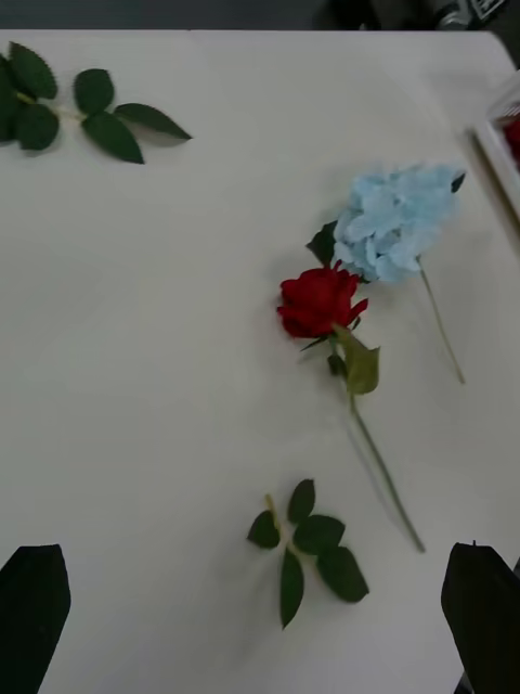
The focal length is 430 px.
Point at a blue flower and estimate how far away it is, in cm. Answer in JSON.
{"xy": [385, 228], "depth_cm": 43.4}
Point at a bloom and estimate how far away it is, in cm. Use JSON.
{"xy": [309, 305], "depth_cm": 38.3}
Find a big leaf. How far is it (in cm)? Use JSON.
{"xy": [341, 572], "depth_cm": 36.6}
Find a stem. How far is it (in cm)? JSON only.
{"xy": [436, 309], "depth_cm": 55.6}
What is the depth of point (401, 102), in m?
0.655
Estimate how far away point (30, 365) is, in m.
0.294
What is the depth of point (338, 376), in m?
0.437
